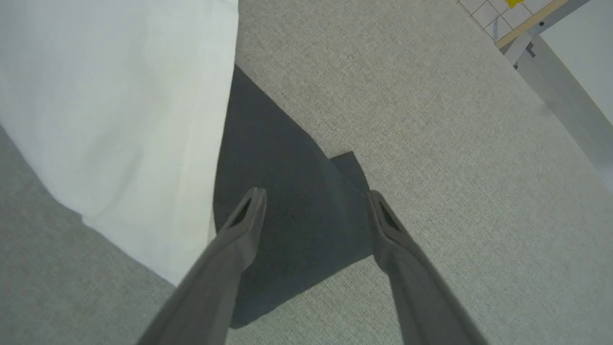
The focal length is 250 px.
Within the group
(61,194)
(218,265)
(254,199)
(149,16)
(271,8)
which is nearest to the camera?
(218,265)

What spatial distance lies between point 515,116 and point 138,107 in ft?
1.093

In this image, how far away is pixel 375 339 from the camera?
0.169 metres

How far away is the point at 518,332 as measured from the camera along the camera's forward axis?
19.5cm

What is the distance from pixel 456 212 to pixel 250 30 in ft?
0.712

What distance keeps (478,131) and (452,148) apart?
1.59 inches

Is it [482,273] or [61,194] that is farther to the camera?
[482,273]

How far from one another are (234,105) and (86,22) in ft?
0.372

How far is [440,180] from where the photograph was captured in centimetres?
20.6

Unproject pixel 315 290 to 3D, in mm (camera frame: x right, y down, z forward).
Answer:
(6, 80, 170)

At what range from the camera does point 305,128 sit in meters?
0.183

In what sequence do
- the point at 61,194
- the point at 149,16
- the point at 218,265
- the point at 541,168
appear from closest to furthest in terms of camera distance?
the point at 218,265
the point at 61,194
the point at 149,16
the point at 541,168

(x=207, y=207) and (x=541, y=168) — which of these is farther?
(x=541, y=168)

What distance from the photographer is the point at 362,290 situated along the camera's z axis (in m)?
0.174

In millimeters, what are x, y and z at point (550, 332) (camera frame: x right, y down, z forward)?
(210, 137, 203)

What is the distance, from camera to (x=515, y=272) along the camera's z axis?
20.6cm

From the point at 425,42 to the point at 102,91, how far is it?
0.869 ft

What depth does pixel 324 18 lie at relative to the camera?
20.7 cm

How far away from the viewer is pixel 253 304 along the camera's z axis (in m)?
0.155

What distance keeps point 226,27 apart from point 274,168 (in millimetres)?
111

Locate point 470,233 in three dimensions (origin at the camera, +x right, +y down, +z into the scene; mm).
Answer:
(134, 50, 203)

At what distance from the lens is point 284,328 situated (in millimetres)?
160

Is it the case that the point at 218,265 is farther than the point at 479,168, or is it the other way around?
the point at 479,168
